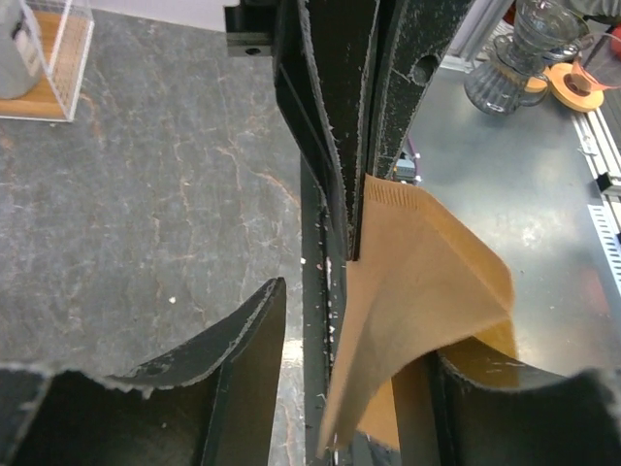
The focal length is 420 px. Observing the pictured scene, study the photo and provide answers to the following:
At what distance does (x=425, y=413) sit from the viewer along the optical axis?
0.262 ft

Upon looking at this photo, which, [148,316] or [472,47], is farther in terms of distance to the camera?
[472,47]

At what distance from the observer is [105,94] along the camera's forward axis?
60.1 cm

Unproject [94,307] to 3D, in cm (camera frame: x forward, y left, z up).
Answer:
(46.9, 23.3, -8.1)

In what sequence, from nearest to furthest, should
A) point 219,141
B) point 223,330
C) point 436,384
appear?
1. point 436,384
2. point 223,330
3. point 219,141

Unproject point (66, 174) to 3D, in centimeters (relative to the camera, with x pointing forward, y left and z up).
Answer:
(53.4, 29.9, 7.2)

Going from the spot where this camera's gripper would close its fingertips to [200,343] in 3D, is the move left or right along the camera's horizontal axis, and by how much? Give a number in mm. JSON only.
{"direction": "left", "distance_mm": 32}

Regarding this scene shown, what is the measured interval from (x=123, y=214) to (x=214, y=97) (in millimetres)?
228

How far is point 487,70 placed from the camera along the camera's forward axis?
722mm

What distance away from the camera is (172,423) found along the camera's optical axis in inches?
2.07

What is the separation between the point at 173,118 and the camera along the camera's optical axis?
0.604 metres

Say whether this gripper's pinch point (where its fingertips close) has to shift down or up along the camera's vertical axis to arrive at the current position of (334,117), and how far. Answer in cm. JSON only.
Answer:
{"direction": "up", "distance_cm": 5.4}

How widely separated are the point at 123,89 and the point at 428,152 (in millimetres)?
465

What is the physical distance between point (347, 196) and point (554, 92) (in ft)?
2.752

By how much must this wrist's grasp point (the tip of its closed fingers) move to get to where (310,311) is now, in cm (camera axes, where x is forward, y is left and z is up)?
(36.6, 0.9, -7.7)

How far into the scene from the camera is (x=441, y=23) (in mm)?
110

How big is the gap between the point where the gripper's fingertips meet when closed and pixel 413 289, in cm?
4.4

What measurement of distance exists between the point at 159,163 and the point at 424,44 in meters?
0.509

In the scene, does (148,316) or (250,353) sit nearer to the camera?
(250,353)

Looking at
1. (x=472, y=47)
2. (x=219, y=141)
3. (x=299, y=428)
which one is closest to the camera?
(x=299, y=428)

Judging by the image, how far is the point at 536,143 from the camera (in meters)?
0.736

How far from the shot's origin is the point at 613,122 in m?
2.178

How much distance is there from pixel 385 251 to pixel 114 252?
0.449 m

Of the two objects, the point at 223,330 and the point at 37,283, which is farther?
the point at 37,283

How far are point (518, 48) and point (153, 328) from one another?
2.201 ft

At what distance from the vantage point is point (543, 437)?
0.040 metres

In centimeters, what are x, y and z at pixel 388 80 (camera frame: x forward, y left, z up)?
(12.1, -2.3, 4.5)
